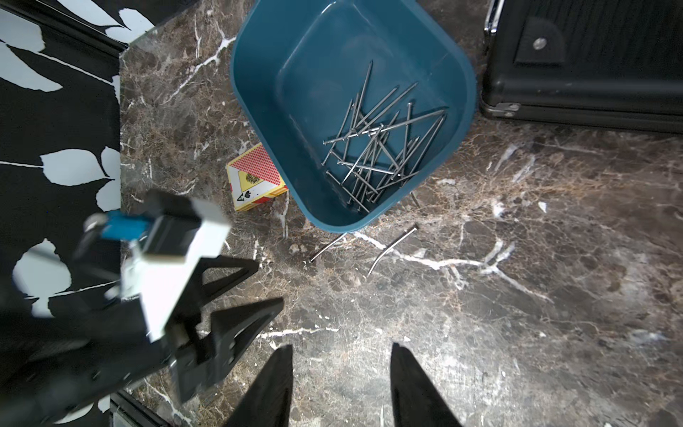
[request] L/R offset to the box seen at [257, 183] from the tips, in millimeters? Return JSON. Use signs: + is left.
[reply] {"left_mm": 108}
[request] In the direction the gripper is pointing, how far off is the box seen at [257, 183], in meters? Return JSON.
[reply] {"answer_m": 0.236}
